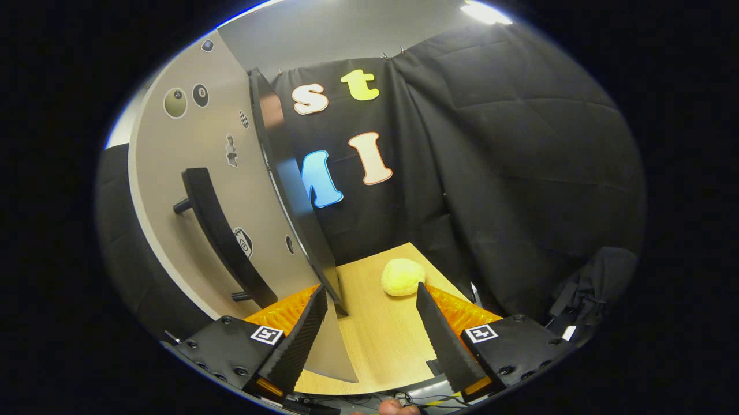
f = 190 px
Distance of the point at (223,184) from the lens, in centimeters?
Maybe 16.8 cm.
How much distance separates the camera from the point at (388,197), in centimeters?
Close to 99.5 cm.
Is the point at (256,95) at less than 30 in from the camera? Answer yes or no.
yes
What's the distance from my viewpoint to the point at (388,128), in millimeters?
I'd say 917 mm.
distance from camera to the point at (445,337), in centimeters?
It's roughly 7.2 cm from the lens.
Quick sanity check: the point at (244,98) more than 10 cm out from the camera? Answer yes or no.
yes
